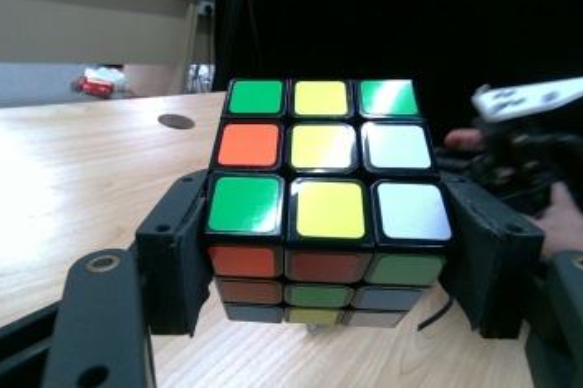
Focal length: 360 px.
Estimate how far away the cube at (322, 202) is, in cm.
8.9
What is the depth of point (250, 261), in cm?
8.9
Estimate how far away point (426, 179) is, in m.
0.092
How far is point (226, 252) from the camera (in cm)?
8.7
